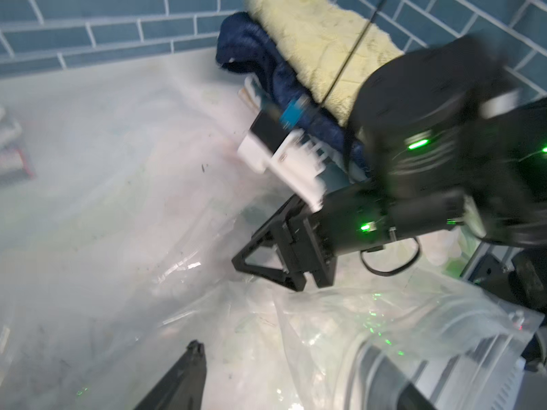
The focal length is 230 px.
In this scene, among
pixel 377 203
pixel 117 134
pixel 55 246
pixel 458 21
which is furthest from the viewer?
pixel 458 21

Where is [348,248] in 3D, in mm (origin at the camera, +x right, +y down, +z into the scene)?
(64, 36, 192)

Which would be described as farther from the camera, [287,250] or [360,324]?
[360,324]

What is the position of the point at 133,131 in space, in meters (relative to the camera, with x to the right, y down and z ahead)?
(-0.228, -0.112, 0.392)

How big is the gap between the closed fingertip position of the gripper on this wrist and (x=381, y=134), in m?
0.10

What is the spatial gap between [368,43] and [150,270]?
402 mm

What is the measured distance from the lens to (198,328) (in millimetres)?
265

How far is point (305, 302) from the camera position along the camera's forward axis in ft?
1.00

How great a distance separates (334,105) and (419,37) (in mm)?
430

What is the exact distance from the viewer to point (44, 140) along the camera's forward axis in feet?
1.15

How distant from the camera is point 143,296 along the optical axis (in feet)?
0.89

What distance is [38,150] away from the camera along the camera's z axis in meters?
0.34

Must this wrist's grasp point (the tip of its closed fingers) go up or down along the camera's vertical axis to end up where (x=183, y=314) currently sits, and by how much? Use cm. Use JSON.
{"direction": "down", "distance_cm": 6.6}

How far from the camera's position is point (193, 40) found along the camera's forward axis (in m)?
0.57

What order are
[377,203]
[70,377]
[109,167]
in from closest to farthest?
[377,203] < [70,377] < [109,167]

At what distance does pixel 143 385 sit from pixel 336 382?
0.21 metres

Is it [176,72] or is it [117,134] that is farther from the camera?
[176,72]

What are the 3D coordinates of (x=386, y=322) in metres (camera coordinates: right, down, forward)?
(0.162, 0.157, 0.313)

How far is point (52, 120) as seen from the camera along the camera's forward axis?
37.0 cm

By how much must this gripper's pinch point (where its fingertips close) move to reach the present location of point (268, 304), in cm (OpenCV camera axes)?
(-1.0, 6.8, 20.2)

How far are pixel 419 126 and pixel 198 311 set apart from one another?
0.28 meters

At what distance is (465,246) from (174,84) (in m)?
0.63

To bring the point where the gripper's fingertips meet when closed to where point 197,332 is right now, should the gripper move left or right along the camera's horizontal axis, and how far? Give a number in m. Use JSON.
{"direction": "left", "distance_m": 0.091}

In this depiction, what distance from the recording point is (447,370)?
11.55 inches

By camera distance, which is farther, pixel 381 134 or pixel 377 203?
pixel 377 203

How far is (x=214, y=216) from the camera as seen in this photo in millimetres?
343

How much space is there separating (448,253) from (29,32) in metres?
0.79
